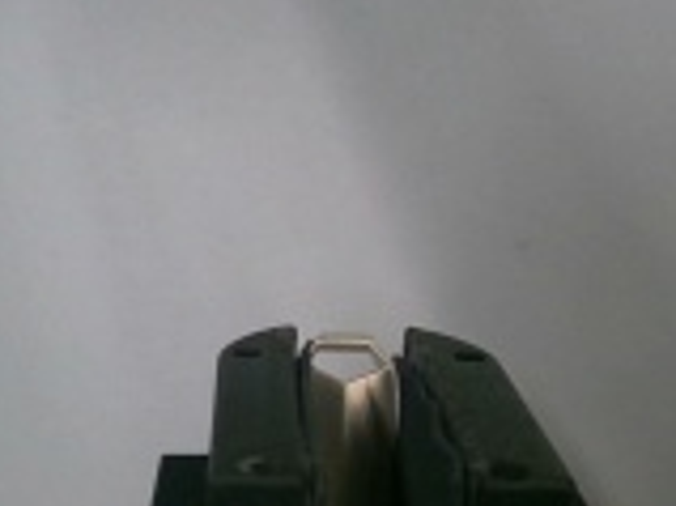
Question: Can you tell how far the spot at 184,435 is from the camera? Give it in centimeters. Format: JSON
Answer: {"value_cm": 13.6}

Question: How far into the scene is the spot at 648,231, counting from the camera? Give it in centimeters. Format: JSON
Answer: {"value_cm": 15.2}

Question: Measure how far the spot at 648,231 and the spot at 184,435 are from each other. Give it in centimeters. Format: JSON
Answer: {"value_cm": 7.9}

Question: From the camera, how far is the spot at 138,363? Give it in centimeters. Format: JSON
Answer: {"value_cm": 14.1}

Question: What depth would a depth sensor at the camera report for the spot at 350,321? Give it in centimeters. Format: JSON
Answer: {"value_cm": 14.4}

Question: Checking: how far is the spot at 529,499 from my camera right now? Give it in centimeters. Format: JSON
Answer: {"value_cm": 7.1}

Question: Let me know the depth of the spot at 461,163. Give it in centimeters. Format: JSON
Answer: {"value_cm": 15.6}

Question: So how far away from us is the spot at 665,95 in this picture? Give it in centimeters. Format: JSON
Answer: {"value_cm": 16.2}

